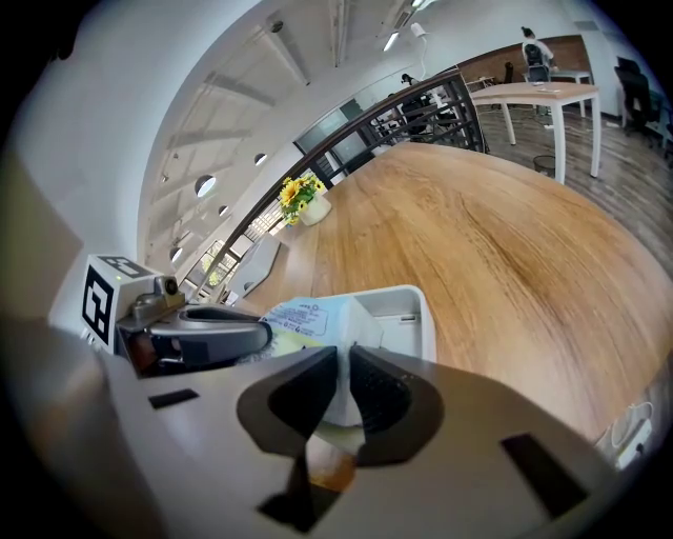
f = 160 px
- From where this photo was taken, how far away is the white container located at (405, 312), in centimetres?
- 14.8 centimetres
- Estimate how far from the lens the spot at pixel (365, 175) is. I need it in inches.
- 23.2 inches
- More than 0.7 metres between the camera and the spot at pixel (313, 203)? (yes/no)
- No
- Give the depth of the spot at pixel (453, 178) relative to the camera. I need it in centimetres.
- 24.9 centimetres
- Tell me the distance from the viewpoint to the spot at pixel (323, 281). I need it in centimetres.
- 30.9 centimetres
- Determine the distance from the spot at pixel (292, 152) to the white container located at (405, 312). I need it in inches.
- 266.3 inches
